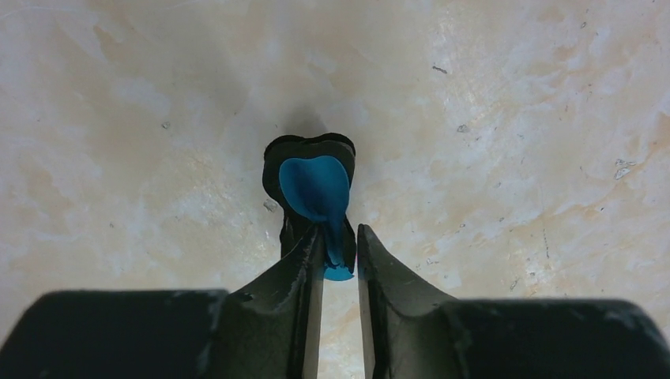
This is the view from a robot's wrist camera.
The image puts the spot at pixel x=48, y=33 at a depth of 0.141 metres.
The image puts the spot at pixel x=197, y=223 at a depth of 0.179 metres.
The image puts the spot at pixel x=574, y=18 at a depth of 0.151 metres.
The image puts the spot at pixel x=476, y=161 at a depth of 0.175 metres.
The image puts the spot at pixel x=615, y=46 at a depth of 0.156 metres.
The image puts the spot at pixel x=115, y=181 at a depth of 0.168 metres.
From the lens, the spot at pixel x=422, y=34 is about 0.150 metres away.
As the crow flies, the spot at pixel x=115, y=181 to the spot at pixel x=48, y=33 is 0.068 metres.
